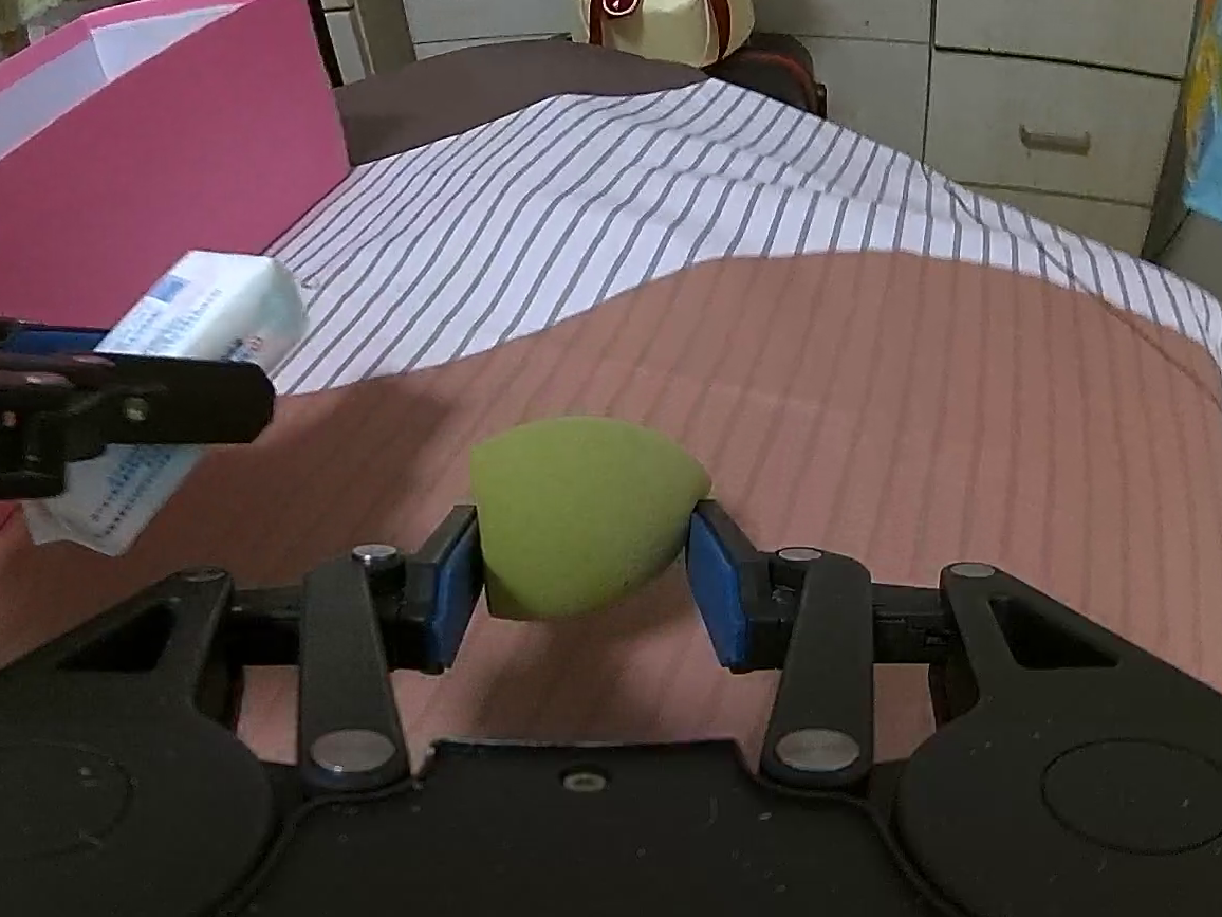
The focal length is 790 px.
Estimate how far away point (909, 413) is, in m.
0.231
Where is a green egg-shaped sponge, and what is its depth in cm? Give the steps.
Position in the image: (580, 502)
Edges: (479, 529), (704, 496)
Size in the image = sqrt((704 - 479)**2 + (529 - 496)**2) = 227 px
Actual size ~ 4.2 cm
Distance = focal length * actual size / size in the image = 790 * 4.2 / 227 = 14.6 cm
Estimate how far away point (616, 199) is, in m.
0.333
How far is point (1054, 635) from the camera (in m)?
0.072
